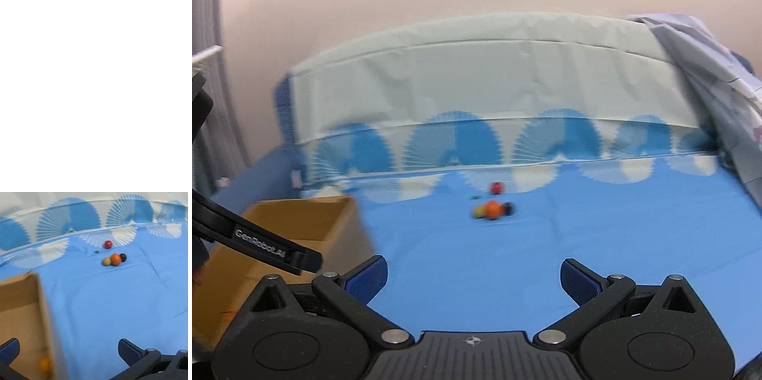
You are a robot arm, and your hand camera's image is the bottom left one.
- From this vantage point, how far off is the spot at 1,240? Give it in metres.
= 0.497
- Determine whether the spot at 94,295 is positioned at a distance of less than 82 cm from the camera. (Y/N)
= Y
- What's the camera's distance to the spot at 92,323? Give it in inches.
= 14.6
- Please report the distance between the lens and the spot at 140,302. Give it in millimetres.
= 410
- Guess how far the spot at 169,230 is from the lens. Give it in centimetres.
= 66.3
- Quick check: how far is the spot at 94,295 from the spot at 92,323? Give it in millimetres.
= 86
